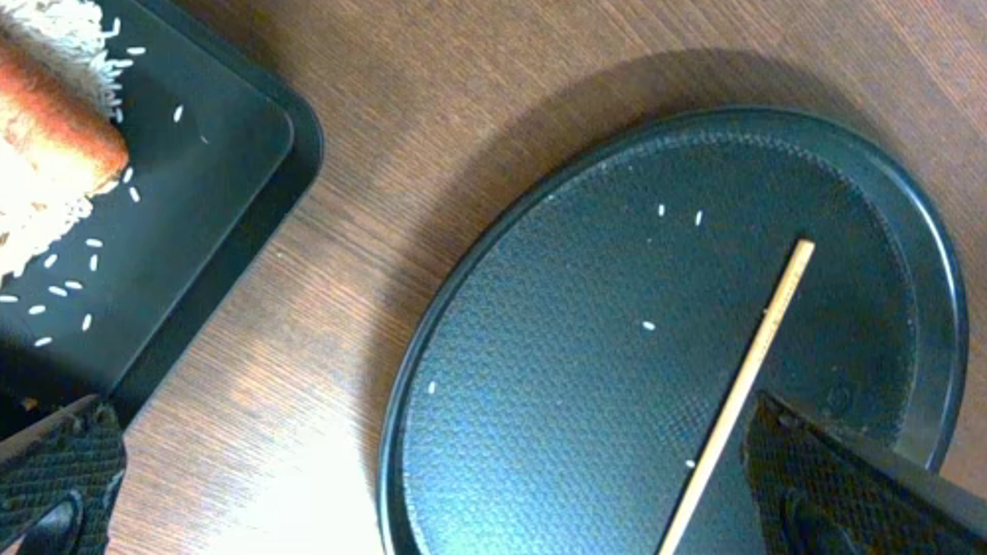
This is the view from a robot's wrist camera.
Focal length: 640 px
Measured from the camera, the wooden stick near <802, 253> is 36.1 cm away.
